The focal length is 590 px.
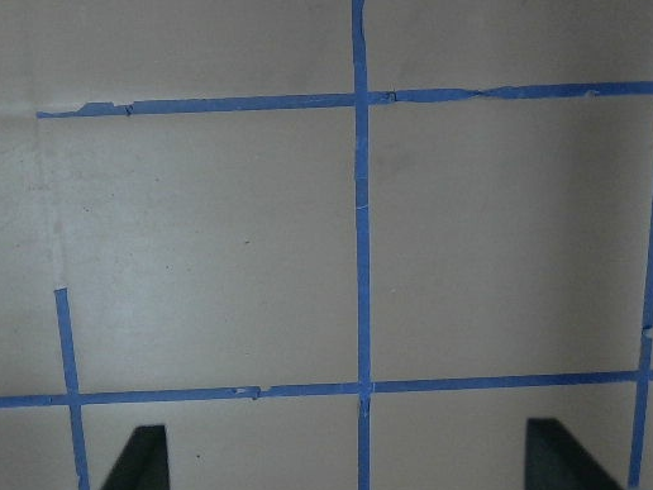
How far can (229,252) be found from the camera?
474 mm

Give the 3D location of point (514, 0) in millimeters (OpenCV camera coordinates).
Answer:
(141, -184, 443)

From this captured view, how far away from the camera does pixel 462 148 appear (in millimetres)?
466

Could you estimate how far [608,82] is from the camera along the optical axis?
1.512 ft

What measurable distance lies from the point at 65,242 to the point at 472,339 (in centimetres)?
34.4

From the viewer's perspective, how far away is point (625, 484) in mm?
543

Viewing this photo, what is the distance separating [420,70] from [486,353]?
0.24m

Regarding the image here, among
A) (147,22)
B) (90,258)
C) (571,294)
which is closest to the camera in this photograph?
(147,22)

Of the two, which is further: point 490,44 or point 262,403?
point 262,403

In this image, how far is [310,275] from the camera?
48.2 centimetres

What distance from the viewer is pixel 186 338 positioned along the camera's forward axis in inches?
19.24

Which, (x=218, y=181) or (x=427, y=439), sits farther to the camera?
(x=427, y=439)

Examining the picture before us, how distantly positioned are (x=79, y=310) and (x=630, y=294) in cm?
45.6

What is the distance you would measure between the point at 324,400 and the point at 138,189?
9.25 inches

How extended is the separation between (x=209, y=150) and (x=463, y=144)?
199 millimetres

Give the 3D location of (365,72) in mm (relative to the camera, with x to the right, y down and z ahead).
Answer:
(30, -132, 448)

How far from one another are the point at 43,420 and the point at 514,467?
0.41m

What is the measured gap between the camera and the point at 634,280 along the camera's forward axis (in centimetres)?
49.9

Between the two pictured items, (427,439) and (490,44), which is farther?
(427,439)

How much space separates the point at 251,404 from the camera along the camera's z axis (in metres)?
0.51

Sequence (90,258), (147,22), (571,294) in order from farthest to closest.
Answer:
(571,294)
(90,258)
(147,22)

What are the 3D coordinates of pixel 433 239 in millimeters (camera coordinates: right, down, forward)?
(86, -4, 482)

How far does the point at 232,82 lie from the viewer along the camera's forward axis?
0.44m
